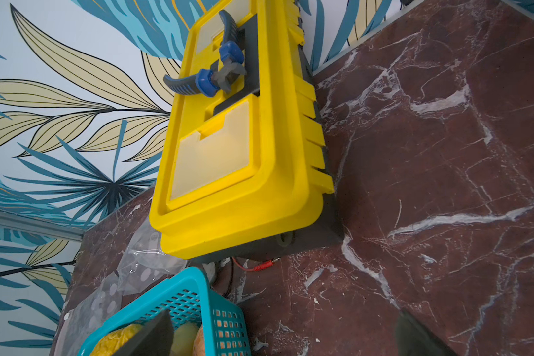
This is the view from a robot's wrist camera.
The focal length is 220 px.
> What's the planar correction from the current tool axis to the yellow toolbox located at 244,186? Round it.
left by 3 cm, up by 2 cm
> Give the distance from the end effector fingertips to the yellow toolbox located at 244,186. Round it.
about 9 cm
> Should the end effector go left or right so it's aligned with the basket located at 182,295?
left
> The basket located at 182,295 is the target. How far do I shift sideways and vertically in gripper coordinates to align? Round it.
left by 13 cm, down by 15 cm
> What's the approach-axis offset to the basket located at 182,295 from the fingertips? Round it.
about 14 cm
